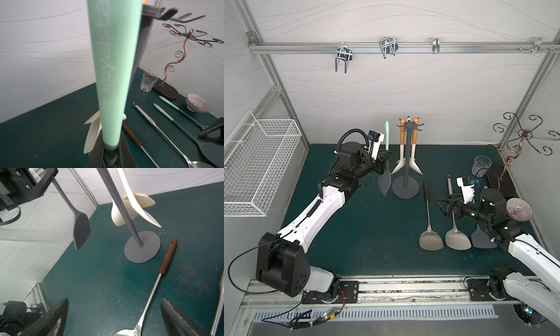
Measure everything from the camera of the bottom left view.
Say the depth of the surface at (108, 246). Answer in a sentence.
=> From the lens, the surface at (108, 246) is about 474 millimeters away.
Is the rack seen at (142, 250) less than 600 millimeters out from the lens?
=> Yes.
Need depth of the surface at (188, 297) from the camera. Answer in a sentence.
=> The estimated depth of the surface at (188, 297) from the camera is 221 millimeters.
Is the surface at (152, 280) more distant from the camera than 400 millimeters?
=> No.
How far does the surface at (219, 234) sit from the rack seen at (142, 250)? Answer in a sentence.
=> The surface at (219, 234) lies at a distance from the rack seen at (142, 250) of about 211 millimeters.
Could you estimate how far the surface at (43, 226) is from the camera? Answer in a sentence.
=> The surface at (43, 226) has a depth from the camera of 622 millimeters.
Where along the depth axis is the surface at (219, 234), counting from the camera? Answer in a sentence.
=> The z-distance from the camera to the surface at (219, 234) is 255 millimeters.
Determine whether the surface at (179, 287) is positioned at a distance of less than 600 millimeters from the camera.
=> Yes.
